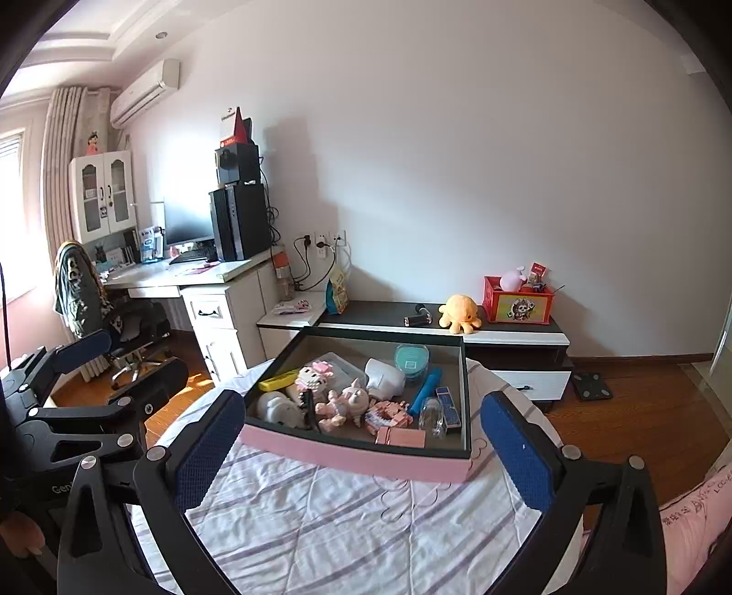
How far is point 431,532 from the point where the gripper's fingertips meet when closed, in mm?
204

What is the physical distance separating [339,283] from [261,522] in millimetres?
1268

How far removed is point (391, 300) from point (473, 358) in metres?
0.556

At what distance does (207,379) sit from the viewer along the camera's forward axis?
5.225 feet

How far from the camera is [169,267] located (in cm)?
141.8

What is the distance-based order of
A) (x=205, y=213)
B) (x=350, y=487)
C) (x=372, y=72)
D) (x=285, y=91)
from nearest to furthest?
(x=350, y=487) → (x=372, y=72) → (x=285, y=91) → (x=205, y=213)

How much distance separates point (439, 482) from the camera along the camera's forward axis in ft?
0.859

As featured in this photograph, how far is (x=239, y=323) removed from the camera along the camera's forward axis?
1.197 metres

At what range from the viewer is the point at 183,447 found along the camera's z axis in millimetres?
70

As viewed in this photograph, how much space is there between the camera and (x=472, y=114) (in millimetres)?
1048

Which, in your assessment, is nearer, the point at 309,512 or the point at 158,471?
the point at 158,471

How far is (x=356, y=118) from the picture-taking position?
118.0 centimetres

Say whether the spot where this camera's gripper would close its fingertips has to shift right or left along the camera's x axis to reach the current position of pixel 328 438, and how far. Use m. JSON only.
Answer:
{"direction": "left", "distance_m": 0.035}

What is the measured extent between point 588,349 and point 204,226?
248.6cm

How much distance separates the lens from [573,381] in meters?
1.289

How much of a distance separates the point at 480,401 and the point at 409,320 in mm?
876

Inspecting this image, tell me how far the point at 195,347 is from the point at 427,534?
2209mm

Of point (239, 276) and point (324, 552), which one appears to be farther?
point (239, 276)

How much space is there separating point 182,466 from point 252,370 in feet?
1.458

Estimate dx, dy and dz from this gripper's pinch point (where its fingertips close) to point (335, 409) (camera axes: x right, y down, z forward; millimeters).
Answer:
(-32, 81, 200)

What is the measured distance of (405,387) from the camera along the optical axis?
403 millimetres

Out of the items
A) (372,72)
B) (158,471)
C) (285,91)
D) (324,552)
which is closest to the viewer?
(158,471)

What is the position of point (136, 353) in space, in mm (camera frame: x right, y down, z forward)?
(-1516, 267, 1450)

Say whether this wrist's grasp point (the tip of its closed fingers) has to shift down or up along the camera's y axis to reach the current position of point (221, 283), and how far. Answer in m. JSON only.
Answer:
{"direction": "up", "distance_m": 0.166}

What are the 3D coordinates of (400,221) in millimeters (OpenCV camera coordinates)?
(199, -459, 1353)

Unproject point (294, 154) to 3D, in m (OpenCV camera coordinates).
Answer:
(-0.357, -0.856, 1.317)

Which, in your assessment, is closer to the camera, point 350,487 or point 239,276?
point 350,487
